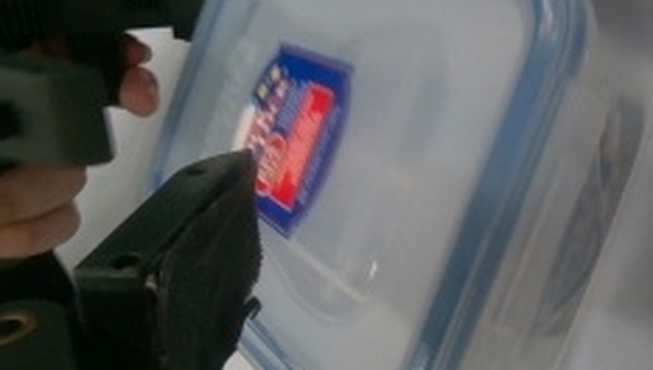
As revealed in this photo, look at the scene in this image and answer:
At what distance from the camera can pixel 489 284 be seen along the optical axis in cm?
9.0

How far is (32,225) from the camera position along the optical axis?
21.3 centimetres

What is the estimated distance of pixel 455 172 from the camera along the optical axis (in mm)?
96

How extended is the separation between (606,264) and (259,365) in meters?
0.075

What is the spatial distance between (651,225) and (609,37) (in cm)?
4.5

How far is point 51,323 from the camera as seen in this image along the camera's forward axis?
0.069 meters

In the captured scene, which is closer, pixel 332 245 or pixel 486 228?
pixel 486 228

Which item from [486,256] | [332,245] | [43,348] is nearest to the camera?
[43,348]

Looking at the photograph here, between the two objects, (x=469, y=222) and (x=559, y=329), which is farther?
(x=559, y=329)

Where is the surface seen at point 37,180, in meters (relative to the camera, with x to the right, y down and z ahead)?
(-0.088, -0.002, 0.204)

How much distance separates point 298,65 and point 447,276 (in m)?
0.063

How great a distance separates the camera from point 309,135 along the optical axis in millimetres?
126

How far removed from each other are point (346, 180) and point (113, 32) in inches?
5.59

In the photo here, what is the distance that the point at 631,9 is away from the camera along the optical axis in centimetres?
12.9

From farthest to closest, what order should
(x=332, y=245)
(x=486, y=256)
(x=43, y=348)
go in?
(x=332, y=245) → (x=486, y=256) → (x=43, y=348)

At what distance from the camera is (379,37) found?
0.116 meters

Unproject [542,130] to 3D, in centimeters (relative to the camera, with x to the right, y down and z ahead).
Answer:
(3.2, -0.8, 8.7)

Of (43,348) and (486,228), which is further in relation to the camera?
(486,228)

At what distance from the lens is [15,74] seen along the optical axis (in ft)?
0.459

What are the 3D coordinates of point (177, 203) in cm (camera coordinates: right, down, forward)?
(-1.8, 0.2, 8.1)

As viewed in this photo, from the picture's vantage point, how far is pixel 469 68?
0.098 m

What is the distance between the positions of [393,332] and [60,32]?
173 mm

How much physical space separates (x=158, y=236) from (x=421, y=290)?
0.142 feet
